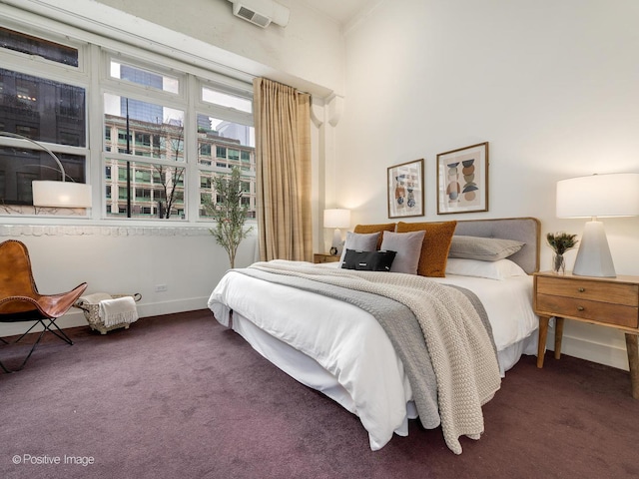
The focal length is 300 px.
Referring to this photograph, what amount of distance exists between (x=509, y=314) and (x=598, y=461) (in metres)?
0.79

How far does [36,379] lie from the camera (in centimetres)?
191

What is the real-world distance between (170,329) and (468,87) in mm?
3770

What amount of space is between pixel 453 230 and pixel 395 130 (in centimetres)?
175

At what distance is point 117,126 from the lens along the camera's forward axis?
346 centimetres

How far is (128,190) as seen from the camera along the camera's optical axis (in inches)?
140

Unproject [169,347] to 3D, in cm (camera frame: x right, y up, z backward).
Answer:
(-125, -90, -248)

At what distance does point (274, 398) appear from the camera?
170 cm

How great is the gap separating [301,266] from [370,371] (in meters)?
1.31

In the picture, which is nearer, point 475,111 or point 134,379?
point 134,379

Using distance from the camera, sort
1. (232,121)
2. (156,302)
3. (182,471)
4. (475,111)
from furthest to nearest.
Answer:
(232,121), (156,302), (475,111), (182,471)

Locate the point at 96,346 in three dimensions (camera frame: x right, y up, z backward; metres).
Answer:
(-1.86, -0.89, -2.49)

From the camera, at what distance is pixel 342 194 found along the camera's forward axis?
178 inches

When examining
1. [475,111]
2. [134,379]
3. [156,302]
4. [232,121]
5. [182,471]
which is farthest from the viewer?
[232,121]

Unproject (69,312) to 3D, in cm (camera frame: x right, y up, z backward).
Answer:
(-249, -73, -298)

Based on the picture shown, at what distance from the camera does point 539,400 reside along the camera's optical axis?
65.8 inches

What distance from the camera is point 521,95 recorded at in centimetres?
254

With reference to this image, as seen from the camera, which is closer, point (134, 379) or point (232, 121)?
point (134, 379)

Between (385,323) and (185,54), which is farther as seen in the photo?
(185,54)

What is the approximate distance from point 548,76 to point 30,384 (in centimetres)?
427

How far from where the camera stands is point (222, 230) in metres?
3.72

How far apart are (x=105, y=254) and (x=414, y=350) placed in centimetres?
331

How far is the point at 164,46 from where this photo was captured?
3373 mm
